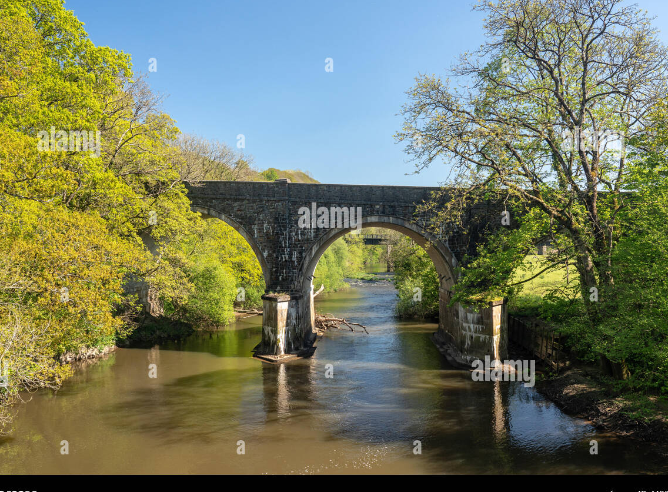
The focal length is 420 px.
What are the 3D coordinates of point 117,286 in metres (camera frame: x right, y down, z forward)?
(-7.83, 1.48, 14.98)

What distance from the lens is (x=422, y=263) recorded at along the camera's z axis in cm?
3041

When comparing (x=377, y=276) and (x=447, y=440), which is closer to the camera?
(x=447, y=440)

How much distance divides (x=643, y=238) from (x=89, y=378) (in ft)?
68.1

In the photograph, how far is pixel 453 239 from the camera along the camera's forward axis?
20186 mm

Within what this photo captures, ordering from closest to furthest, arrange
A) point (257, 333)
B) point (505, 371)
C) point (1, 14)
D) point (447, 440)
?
point (447, 440), point (1, 14), point (505, 371), point (257, 333)

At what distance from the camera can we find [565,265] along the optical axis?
574 inches

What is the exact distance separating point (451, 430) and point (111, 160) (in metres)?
17.7

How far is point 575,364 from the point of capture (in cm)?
1729

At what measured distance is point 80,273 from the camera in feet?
43.9

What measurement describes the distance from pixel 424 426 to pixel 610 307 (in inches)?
266

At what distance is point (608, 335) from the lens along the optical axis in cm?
1166

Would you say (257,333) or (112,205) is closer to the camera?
(112,205)

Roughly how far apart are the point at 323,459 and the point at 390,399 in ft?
17.0

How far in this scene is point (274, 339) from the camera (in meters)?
20.5

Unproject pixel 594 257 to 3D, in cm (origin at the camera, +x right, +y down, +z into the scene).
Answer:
(833, 37, 1338)

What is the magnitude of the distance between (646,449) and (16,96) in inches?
834

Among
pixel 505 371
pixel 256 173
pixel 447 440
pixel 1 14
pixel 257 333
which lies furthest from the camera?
pixel 256 173

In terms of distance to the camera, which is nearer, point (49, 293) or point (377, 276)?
point (49, 293)

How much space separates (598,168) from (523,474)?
9972 mm

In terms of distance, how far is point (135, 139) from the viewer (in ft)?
64.7

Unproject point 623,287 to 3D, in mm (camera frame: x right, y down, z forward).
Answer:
(8034, 1153, 11661)

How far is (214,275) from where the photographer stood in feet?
86.0
